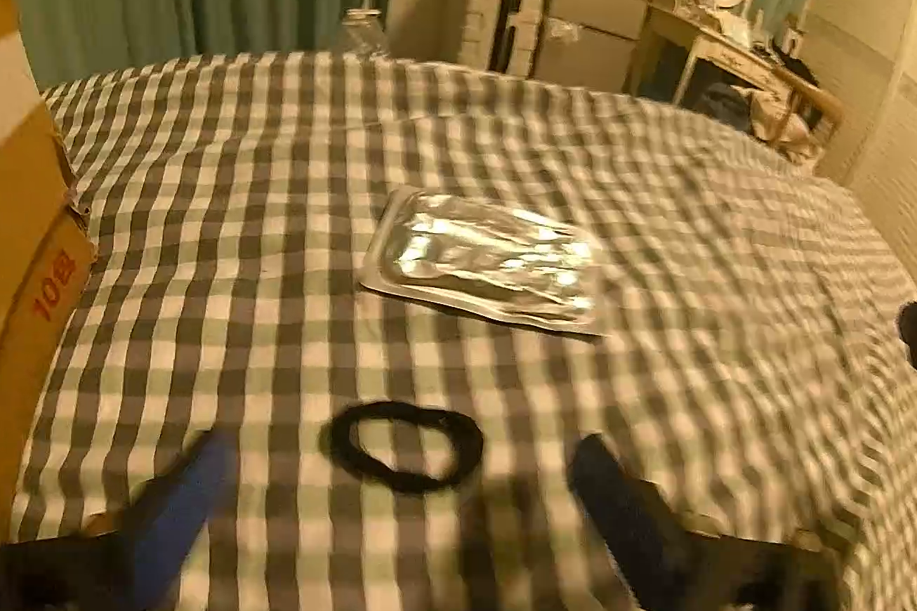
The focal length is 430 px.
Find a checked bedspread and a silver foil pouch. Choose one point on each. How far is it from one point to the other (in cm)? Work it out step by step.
Checked bedspread: at (661, 226), depth ≈ 19.8 cm
Silver foil pouch: at (482, 260), depth ≈ 16.0 cm
Offset in the image plane ≈ 11.2 cm
Depth offset = 19.8 − 16.0 = 3.8 cm
Distance = √(offset in the image plane² + depth offset²) = √(11.2² + 3.8²) = 11.8 cm
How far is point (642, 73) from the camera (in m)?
1.44
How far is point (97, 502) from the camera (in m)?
0.09
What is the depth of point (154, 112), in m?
0.20
